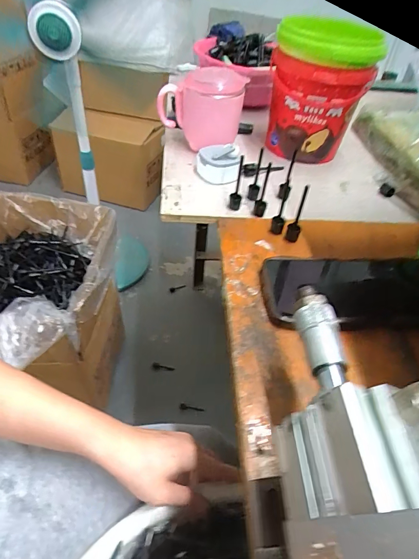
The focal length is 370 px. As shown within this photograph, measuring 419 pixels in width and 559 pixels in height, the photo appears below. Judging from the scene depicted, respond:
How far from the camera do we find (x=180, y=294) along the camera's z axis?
4.219 feet

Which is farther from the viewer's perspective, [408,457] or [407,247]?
[407,247]

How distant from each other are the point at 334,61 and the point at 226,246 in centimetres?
25.7

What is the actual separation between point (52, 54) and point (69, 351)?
64.3 cm

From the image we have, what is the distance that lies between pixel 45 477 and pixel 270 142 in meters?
0.49

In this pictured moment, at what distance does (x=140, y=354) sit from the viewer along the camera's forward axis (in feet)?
3.65

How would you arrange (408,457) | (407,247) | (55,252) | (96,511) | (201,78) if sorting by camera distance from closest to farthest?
(408,457), (96,511), (407,247), (201,78), (55,252)

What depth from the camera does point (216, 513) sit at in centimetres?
36.9

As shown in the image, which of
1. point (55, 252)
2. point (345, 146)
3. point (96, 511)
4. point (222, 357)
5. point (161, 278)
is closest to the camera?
point (96, 511)

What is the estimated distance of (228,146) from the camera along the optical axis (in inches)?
17.52

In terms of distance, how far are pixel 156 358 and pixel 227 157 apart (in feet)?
2.55

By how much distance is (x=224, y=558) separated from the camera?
31.4cm

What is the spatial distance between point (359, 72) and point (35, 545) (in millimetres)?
584

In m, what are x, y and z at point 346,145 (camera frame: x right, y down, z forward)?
(0.199, -0.194, 0.534)

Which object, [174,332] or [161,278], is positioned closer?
[174,332]

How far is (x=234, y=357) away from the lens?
11.20 inches

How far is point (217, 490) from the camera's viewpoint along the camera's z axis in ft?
1.24

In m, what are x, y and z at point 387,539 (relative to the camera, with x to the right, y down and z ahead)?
(0.058, 0.085, 0.120)

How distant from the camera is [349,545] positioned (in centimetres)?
12.1

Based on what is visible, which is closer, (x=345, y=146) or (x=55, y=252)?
(x=345, y=146)

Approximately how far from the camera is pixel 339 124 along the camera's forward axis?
480mm

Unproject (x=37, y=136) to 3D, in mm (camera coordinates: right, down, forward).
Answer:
(-744, -620, 1594)

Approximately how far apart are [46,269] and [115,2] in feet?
2.94
